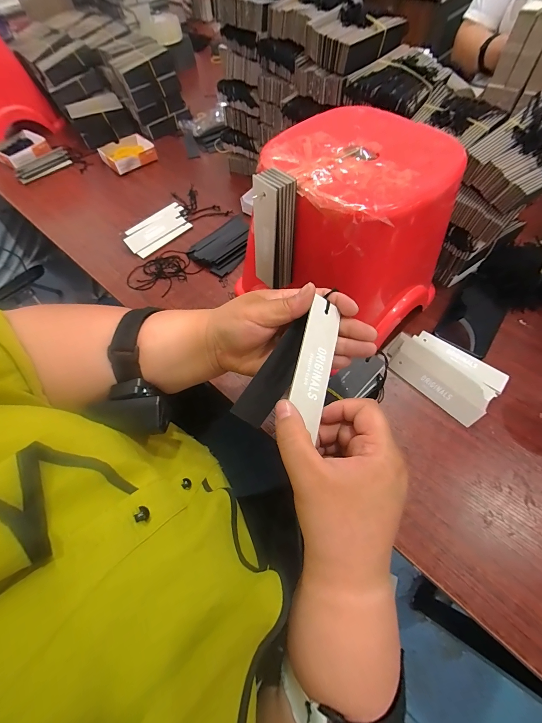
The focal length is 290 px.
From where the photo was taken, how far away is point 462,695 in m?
0.778

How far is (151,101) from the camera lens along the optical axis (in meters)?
0.734

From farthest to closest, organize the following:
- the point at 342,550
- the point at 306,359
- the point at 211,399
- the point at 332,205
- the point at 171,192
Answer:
the point at 211,399 > the point at 171,192 > the point at 332,205 > the point at 306,359 > the point at 342,550

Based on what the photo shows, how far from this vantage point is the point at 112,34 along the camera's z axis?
0.772 metres

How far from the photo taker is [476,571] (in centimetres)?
29.9

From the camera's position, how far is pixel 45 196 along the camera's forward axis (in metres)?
0.697

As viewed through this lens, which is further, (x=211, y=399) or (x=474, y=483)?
(x=211, y=399)

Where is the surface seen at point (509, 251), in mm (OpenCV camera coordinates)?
(394, -182, 474)

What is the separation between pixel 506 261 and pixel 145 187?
0.765m

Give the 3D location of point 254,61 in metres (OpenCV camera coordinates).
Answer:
(-0.032, -0.563, 0.538)

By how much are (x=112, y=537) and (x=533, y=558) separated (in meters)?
0.406

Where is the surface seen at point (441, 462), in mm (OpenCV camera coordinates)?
(212, 125, 357)

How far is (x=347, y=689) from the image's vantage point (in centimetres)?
16.7

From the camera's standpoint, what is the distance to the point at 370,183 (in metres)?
0.286

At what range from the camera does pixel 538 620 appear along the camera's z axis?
277 millimetres

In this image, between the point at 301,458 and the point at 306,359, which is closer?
the point at 301,458

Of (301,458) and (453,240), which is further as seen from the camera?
(453,240)

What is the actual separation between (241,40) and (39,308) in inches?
23.73

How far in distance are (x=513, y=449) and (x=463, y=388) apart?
0.091 metres

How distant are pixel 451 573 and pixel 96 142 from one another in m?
1.124

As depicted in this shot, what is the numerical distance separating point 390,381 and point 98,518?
37.7 centimetres

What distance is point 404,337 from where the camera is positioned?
0.419 metres

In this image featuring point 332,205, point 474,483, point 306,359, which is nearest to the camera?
point 306,359
